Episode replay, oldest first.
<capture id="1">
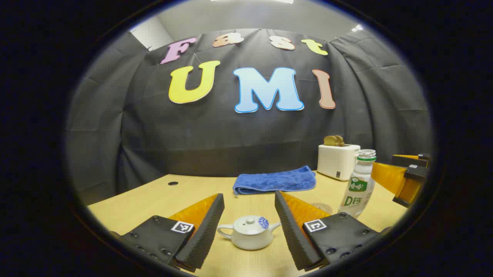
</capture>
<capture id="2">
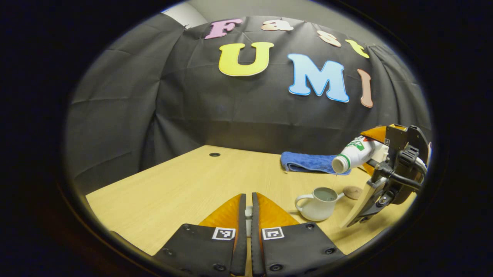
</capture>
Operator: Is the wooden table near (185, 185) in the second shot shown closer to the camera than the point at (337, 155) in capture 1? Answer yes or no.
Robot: Yes
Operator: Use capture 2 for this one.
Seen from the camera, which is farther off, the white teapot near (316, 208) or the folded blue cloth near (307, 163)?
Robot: The folded blue cloth
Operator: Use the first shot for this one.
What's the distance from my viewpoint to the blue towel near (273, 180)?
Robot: About 53.5 cm
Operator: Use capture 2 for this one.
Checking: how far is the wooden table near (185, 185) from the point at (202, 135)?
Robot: About 56.1 cm
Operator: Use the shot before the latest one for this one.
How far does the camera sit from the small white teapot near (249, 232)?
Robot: About 15.9 cm
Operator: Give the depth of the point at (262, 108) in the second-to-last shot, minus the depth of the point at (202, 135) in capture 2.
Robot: -12.2 cm
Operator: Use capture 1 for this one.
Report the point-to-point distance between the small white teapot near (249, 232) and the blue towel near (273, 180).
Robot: About 39.2 cm
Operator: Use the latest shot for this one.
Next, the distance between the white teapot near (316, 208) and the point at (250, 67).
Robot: About 84.7 cm
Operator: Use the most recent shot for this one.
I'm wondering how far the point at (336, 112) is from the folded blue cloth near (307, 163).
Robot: About 44.4 cm
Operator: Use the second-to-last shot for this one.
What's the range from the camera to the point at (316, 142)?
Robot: About 73.3 cm
